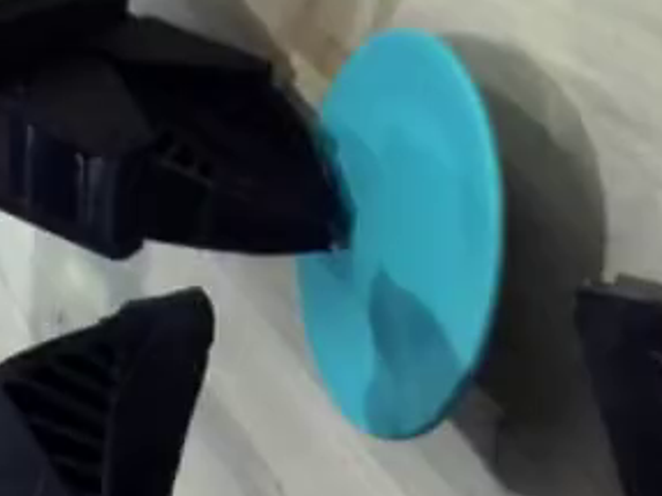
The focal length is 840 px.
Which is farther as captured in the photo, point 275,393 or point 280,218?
point 275,393

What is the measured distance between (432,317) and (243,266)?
121 mm

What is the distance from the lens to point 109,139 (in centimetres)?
22.8

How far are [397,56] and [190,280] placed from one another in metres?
0.154

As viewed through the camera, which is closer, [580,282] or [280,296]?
[580,282]

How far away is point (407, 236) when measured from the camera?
0.235m

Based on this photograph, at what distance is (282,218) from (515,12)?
3.44 inches

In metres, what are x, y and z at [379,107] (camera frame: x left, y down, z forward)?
(-0.014, -0.041, 0.247)

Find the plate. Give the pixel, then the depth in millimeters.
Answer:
[407,224], 236 millimeters

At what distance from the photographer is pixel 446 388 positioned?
206mm

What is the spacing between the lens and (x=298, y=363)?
0.304 meters

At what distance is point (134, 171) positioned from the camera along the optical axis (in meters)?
0.230

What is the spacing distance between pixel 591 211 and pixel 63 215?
0.471 ft

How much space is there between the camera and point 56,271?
0.433 metres

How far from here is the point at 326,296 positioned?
0.274 m

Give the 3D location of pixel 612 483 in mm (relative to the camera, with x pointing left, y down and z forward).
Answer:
(-74, 62, 217)

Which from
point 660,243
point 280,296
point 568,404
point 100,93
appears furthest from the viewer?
point 280,296

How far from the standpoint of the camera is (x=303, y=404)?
303 millimetres
